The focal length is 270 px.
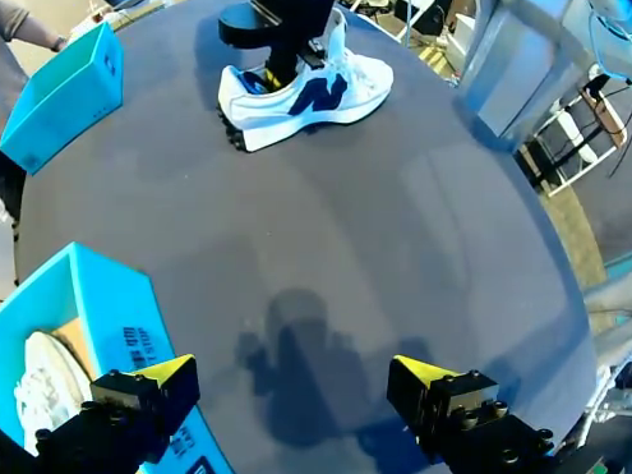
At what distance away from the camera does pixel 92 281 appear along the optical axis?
17.9cm

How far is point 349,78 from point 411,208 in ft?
0.682

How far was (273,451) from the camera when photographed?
0.238 meters

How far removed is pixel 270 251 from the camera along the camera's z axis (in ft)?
1.055

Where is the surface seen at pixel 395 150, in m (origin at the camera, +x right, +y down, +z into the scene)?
(0.121, -0.132, 0.384)

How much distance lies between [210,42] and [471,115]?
0.605 metres

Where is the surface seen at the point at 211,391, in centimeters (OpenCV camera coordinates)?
(-12.0, 17.9, 25.9)

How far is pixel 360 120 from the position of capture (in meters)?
0.401

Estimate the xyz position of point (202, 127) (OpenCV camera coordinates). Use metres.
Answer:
(-0.182, -0.184, 0.389)

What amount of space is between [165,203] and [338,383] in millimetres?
329

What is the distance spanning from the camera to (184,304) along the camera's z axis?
11.56 inches

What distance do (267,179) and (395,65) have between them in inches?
15.20

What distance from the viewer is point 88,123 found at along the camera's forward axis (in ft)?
1.285

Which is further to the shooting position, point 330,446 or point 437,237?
point 437,237

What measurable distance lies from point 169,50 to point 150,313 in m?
0.645

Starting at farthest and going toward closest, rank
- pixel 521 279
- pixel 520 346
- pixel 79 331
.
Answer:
1. pixel 521 279
2. pixel 520 346
3. pixel 79 331

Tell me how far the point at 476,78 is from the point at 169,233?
88.3cm

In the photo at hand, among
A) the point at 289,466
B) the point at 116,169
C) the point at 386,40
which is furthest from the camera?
the point at 386,40

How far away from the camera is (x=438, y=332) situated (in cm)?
29.5

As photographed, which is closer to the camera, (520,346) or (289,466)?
(289,466)

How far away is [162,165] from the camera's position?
36.2 centimetres

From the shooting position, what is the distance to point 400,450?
24.2 centimetres
